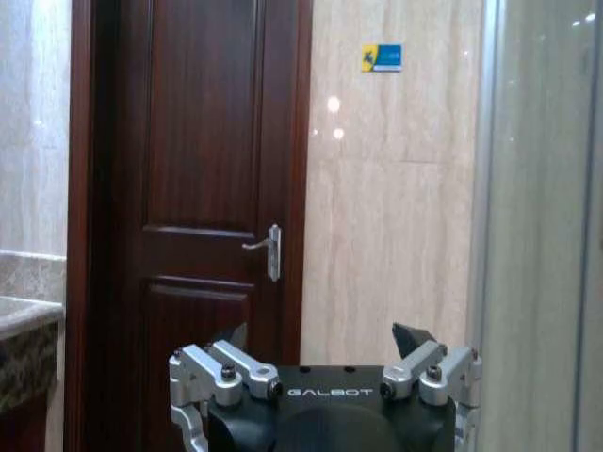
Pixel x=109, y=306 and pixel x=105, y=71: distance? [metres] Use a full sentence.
Pixel x=109, y=306 and pixel x=105, y=71 sit about 0.646 m from each other.
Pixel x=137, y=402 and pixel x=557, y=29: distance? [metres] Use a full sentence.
Pixel x=137, y=402 and pixel x=557, y=29 sit about 1.682 m from each other.
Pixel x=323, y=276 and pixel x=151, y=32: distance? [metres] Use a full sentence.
Pixel x=323, y=276 and pixel x=151, y=32 sit about 0.923 m from each other.
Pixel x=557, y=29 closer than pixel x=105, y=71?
Yes
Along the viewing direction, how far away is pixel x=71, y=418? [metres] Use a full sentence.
The distance between the camera and pixel x=71, y=418 comes out to 1.077 m.
